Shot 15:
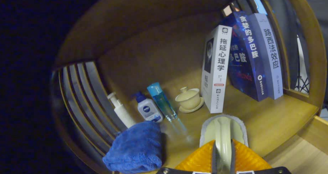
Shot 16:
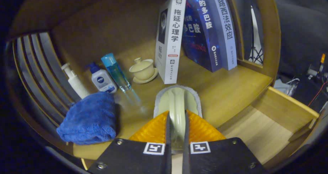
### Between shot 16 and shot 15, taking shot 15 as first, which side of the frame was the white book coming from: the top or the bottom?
the bottom

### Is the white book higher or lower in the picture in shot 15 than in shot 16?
lower

